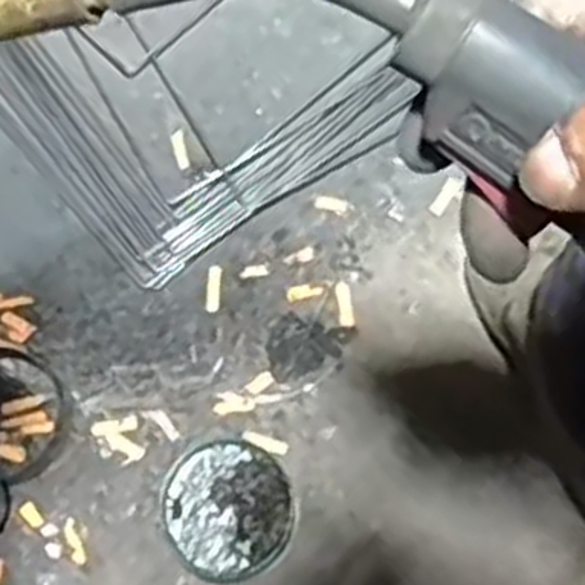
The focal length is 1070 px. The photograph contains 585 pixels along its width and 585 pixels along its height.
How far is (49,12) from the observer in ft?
0.870

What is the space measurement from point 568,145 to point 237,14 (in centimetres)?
74.1

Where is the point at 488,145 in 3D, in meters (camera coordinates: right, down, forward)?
(0.047, -0.035, 0.256)

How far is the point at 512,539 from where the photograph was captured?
2.646 feet

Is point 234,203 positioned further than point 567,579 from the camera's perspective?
Yes

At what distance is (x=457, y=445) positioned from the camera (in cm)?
82.7

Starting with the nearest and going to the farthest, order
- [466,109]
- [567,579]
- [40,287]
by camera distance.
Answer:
[466,109] → [567,579] → [40,287]

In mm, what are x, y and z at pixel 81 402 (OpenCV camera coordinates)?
(-163, 84, 838)

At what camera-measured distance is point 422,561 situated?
80.3cm

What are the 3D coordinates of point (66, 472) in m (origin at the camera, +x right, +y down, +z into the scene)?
(-0.171, 0.134, 0.825)

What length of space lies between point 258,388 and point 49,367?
165 mm

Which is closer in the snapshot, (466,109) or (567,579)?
(466,109)

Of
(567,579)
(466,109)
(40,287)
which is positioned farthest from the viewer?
(40,287)

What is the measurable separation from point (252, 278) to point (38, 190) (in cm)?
19.9

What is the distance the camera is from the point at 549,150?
23.9 cm

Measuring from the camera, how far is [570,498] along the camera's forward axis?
2.650ft

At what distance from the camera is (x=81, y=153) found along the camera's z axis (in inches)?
35.60

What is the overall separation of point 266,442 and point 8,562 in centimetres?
20.7

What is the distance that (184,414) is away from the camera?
2.741 ft

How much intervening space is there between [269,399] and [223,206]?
162 millimetres

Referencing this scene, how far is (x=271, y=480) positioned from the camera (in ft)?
2.605

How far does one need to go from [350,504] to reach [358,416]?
6.6cm

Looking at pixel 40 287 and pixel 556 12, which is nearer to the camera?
pixel 556 12
